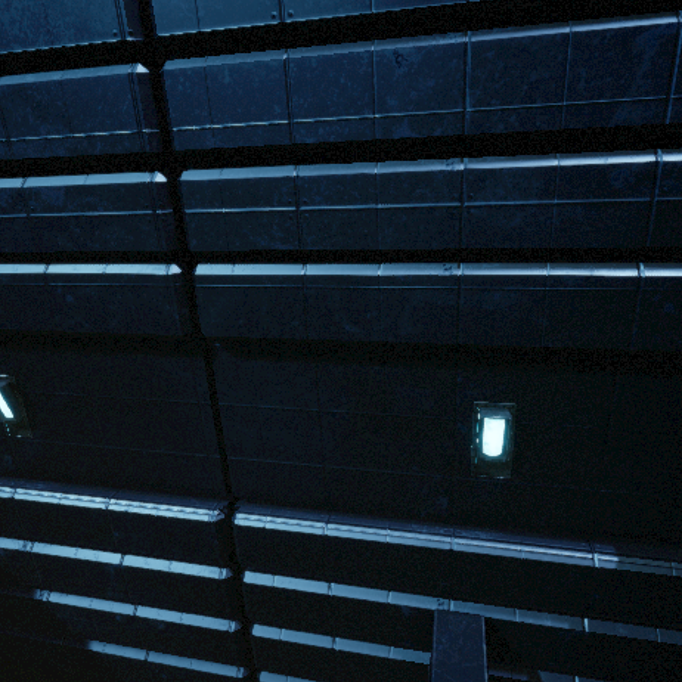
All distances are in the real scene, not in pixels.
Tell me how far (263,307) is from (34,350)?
328 centimetres

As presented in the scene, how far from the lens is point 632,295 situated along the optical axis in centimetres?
400

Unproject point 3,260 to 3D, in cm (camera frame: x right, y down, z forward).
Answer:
(-394, -95, 564)

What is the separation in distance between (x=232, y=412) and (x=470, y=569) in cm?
329

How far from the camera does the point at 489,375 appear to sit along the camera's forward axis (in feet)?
15.7

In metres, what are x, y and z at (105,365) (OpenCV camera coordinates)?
(-2.85, 0.29, 5.86)

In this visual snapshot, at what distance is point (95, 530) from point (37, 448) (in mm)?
1375

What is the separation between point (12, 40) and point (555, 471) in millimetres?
6838

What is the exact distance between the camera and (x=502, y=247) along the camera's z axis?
4.10 metres

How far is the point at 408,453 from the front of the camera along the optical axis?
17.5 feet

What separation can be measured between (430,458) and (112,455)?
13.6ft

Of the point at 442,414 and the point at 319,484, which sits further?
the point at 319,484

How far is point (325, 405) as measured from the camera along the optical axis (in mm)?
5354

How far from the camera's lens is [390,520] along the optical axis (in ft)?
19.0

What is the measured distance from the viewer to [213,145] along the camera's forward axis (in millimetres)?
4358

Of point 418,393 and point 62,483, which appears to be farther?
point 62,483

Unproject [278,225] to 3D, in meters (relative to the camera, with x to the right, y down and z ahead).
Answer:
(-0.59, -1.11, 4.49)

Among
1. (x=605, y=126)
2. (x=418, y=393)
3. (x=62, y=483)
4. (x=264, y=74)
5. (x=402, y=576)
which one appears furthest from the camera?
(x=62, y=483)

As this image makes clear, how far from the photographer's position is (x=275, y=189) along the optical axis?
14.4 feet

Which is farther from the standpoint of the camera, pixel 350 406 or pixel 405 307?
pixel 350 406

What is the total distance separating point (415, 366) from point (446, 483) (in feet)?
4.81

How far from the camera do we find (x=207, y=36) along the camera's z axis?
4.06 m

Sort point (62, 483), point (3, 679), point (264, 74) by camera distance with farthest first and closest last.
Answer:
point (3, 679), point (62, 483), point (264, 74)
